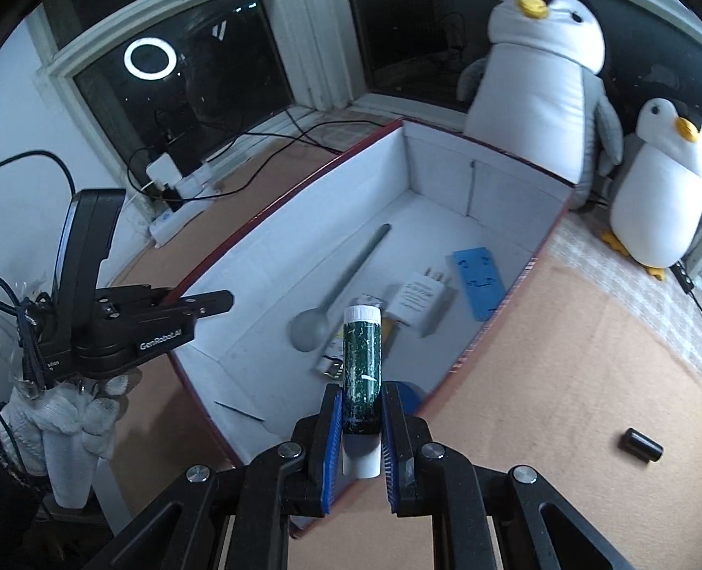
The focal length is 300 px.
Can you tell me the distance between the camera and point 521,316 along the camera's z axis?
0.791ft

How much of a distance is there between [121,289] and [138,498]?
226mm

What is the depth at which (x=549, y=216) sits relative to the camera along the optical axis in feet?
0.753

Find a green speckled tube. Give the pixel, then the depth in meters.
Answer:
[362,362], 0.115 meters

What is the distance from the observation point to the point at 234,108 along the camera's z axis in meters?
0.482

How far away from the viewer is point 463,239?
302 mm

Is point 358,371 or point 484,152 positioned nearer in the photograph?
point 358,371

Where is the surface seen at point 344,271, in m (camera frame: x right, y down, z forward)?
(-0.007, -0.014, 0.305)

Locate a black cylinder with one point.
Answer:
(644, 445)

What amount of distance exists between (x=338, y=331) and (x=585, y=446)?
24.5 cm

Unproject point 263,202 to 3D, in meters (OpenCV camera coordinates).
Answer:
(-0.126, -0.120, 0.409)

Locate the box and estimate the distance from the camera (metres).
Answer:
[287,201], 0.240 metres

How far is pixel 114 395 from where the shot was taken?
0.153 m

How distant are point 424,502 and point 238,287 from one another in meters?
0.233

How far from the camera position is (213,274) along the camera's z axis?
22.1cm

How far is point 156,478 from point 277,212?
292mm

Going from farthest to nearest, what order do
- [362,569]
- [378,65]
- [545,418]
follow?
[378,65], [545,418], [362,569]

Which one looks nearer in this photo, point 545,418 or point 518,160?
point 545,418

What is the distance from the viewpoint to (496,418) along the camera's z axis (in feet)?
0.650

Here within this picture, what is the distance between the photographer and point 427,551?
14.9cm
